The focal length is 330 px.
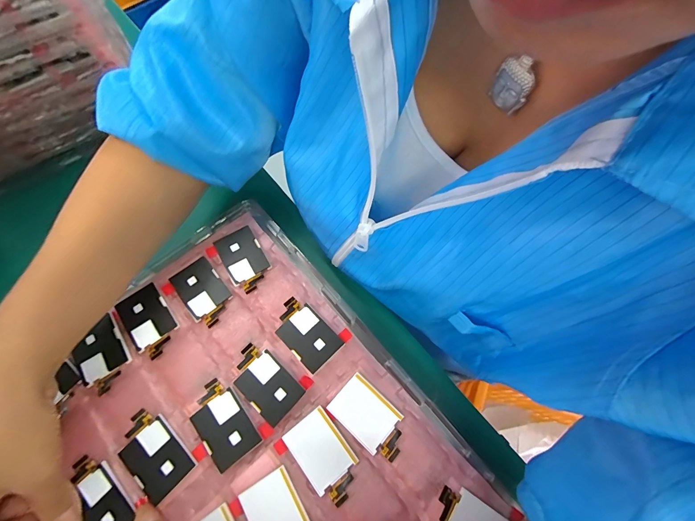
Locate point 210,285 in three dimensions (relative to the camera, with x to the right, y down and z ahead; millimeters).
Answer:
(-117, 21, 284)

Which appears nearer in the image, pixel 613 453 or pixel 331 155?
pixel 613 453

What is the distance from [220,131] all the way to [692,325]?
0.928 ft

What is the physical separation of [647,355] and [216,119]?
0.916ft

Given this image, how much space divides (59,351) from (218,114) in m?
0.188

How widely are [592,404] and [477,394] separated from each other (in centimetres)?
49.6

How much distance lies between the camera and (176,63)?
221 mm

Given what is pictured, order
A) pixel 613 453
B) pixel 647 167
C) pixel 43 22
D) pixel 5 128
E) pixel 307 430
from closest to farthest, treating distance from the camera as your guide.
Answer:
pixel 647 167
pixel 613 453
pixel 307 430
pixel 43 22
pixel 5 128

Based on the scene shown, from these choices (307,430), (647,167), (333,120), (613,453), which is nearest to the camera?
(647,167)

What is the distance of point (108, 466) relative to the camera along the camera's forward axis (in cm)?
23.4

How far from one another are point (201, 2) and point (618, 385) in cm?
29.1

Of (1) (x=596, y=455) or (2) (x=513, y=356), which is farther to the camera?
(2) (x=513, y=356)

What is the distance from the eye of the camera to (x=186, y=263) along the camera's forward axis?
0.967ft

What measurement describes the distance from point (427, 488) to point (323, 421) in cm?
8.5

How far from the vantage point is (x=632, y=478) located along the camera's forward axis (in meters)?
0.137

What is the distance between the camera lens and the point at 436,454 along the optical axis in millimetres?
241

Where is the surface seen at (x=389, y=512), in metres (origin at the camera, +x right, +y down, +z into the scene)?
(0.029, 0.171, 0.227)

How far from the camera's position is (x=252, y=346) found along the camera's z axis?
0.267m

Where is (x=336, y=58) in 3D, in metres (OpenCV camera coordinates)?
(-0.006, -0.113, 0.187)

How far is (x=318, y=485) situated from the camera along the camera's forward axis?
230mm

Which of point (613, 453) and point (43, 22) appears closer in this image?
point (613, 453)

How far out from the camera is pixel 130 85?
23.0 centimetres

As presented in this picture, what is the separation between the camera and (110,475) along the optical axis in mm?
231
